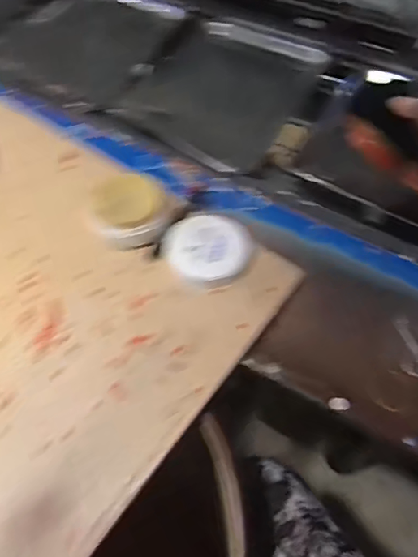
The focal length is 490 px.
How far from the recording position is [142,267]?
0.613m

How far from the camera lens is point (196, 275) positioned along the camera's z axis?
614 mm

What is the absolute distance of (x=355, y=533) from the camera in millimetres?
1053

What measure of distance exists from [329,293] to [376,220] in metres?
0.126

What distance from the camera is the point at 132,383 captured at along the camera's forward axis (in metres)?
0.552

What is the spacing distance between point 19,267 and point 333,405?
1.349ft

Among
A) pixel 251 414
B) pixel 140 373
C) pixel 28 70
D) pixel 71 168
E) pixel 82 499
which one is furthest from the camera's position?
pixel 251 414

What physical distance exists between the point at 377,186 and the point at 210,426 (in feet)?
1.150

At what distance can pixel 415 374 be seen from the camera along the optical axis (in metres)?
0.581

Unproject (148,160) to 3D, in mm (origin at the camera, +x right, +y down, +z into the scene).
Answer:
(-93, -182, 747)

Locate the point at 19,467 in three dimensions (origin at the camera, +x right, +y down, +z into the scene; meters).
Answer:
(-0.186, 0.185, 0.495)

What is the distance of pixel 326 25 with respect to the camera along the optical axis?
1.059m

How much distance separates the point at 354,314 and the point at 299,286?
75 mm

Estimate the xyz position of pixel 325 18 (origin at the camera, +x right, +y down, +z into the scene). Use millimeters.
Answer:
(256, -576, 1062)

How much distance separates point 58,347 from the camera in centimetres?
56.9

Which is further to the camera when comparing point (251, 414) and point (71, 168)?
point (251, 414)

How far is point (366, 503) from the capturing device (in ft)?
3.367

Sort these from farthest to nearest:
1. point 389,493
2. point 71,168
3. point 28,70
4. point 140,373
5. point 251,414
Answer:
point 251,414 → point 389,493 → point 28,70 → point 71,168 → point 140,373

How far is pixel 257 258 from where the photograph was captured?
62.8 cm

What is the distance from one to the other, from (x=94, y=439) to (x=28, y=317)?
0.167m

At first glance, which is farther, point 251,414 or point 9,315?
point 251,414

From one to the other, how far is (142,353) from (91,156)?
13.40 inches

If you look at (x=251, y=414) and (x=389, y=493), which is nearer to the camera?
(x=389, y=493)
